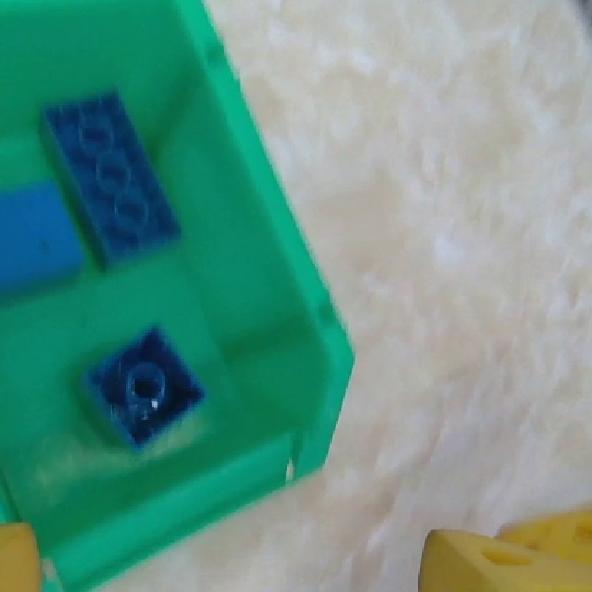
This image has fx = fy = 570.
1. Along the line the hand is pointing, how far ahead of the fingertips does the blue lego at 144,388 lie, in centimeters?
Approximately 9.5 centimeters
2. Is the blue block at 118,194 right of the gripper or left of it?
Left
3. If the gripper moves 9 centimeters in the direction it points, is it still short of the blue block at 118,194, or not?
Yep
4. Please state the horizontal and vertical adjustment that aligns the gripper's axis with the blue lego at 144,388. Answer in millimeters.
Left: 29 millimeters, down: 23 millimeters
